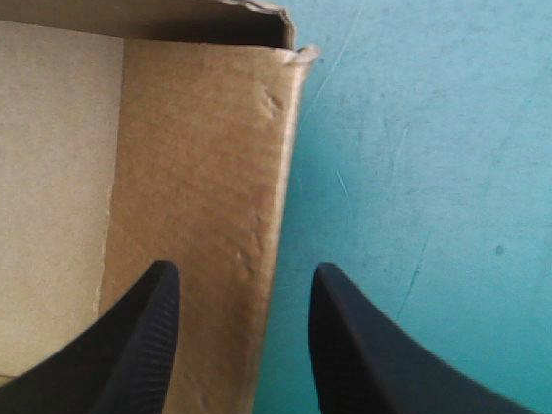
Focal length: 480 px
What side-to-side motion aligns the claw with the box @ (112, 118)?
A. left: 0.060 metres B. right: 0.060 metres
Answer:
A
How far forward is the box, measured from the fingertips along where the gripper points?
A. 0.182 metres B. 0.114 metres C. 0.071 metres D. 0.045 metres
Answer:
B
